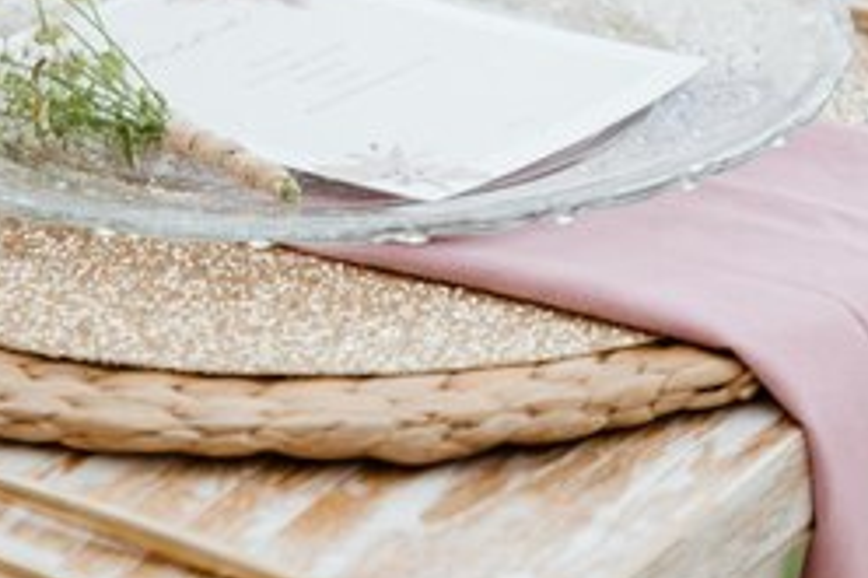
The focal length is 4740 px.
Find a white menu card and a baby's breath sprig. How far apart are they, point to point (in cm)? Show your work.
White menu card: at (379, 71), depth ≈ 119.8 cm
Baby's breath sprig: at (40, 85), depth ≈ 117.2 cm
Gap in the image plane ≈ 8.5 cm
Depth gap = 119.8 - 117.2 = 2.6 cm
Distance = √(gap in the image plane² + depth gap²) = √(8.5² + 2.6²) = 8.9 cm
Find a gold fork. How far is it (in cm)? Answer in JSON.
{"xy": [47, 499], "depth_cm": 103.6}
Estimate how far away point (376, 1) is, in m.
1.245
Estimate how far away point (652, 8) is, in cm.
124.5
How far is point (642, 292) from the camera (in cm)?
110.1
